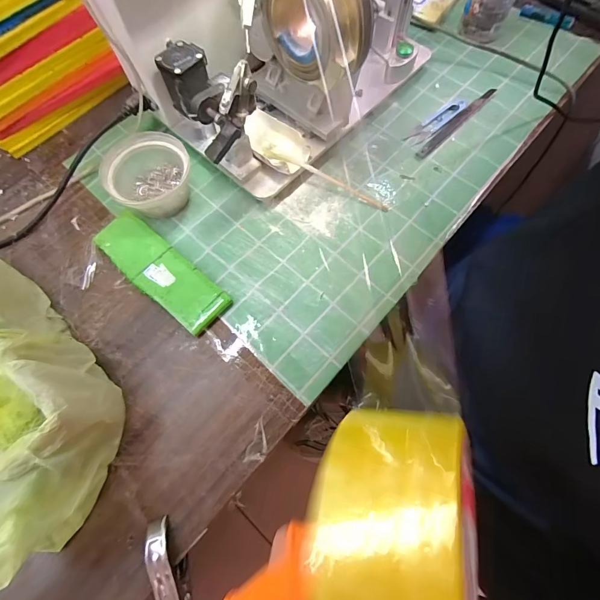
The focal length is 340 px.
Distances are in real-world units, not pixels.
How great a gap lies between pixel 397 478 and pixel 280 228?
321 mm

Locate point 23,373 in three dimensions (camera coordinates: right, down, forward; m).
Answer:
(-0.211, 0.056, 0.255)

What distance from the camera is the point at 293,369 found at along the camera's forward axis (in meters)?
0.347

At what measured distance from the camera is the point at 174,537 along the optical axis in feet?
0.978

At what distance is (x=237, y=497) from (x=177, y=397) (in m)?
0.111

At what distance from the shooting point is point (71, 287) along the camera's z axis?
388 mm

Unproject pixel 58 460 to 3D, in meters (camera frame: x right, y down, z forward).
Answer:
(-0.182, 0.121, 0.253)

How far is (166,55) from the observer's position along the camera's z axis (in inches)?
14.19

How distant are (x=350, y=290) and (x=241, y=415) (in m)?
0.176

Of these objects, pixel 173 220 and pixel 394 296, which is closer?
pixel 394 296

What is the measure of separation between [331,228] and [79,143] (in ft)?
1.253

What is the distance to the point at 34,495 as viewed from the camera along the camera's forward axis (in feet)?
0.764

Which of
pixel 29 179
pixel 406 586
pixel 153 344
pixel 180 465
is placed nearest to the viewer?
pixel 406 586

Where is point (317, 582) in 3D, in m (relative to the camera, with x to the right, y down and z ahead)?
(0.007, 0.109, 0.130)

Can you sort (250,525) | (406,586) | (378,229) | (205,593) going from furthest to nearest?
(250,525), (205,593), (378,229), (406,586)

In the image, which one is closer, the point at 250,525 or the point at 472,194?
the point at 472,194

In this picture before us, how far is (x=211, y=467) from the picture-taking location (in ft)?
1.050

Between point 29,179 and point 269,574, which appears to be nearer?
point 269,574

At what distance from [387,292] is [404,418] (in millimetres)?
230

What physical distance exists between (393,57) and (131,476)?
573mm

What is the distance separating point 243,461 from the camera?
0.321m

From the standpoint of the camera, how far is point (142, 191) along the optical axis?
16.29 inches

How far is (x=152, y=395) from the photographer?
0.342 metres
